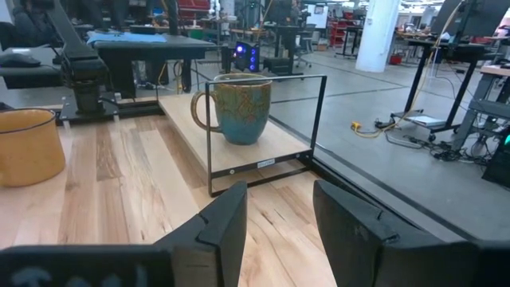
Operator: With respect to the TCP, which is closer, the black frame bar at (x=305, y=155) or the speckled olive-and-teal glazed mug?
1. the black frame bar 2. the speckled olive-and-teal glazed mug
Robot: 2
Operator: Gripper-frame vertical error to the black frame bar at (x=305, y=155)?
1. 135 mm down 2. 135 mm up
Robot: 1
